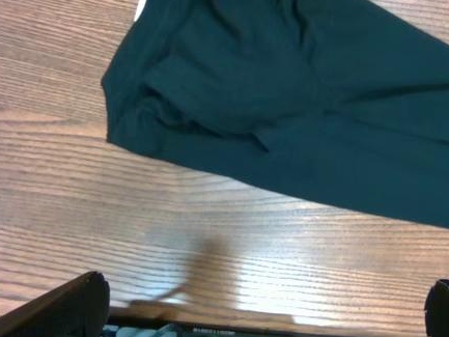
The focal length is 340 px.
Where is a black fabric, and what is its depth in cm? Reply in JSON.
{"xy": [281, 89], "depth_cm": 36.7}
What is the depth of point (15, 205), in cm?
34.5
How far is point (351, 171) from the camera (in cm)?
39.0
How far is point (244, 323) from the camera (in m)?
0.392
